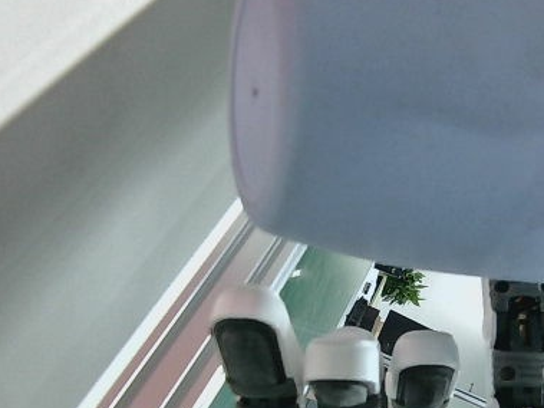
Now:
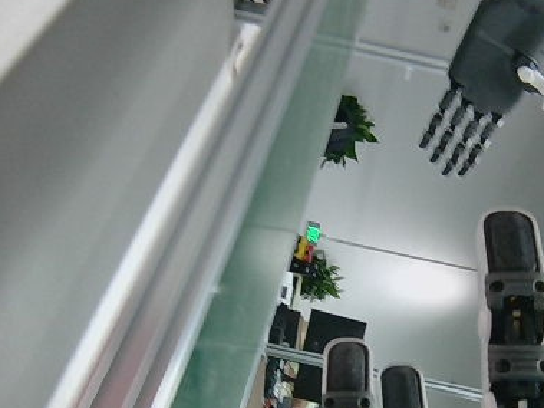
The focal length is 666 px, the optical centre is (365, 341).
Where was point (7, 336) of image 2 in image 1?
[103, 262]
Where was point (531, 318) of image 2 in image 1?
moved
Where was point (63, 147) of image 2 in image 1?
[190, 91]
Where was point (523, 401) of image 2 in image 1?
moved
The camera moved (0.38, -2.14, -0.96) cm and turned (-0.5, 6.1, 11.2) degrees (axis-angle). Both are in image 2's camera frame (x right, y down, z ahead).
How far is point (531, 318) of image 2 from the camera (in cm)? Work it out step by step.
In image 1: it moved, so can't triangulate
Depth by eye: about 18.6 cm
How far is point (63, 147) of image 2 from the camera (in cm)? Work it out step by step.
In image 1: (190, 91)
Lens distortion: small
Corrected for the turn = (190, 91) rotated by (0.5, -6.1, -11.2) degrees = (63, 122)
Shift in y = 122 - 147 = -25 px
Pixels from centre = 122 - 341 = -219 px
Depth = (focal length * move down - pixels from centre * move ahead) / shift = (666 * (-2.14) - (-219) * (-0.96)) / (-25) = (-1425.24 - 210.24) / (-25) = -1635.48 / (-25) = 65.4 cm
